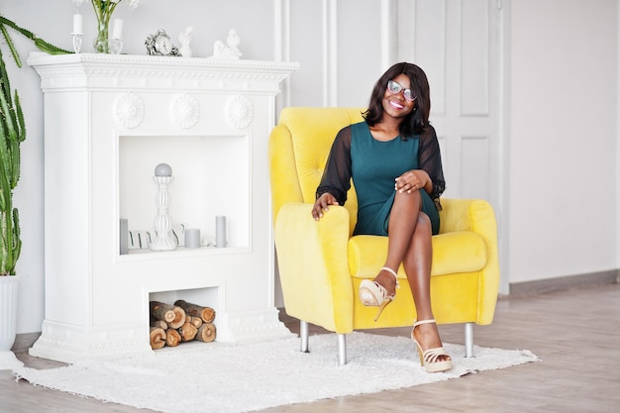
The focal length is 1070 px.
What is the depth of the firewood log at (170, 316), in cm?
462.5
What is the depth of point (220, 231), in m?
4.820
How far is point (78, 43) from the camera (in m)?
4.395
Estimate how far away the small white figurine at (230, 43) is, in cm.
485.2
